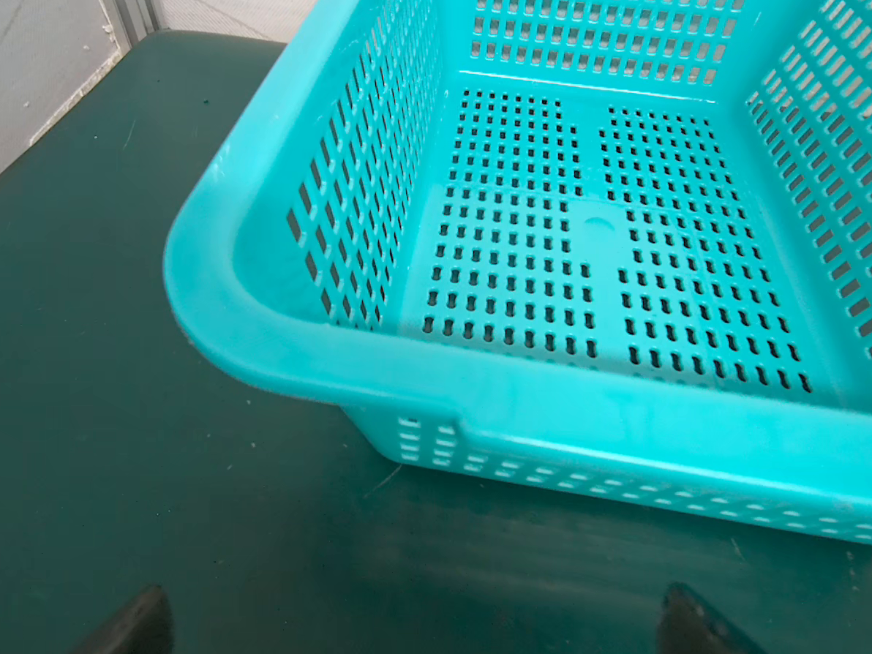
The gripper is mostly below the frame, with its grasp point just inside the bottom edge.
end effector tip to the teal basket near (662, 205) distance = 26.2 centimeters.
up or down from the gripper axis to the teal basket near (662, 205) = Up.
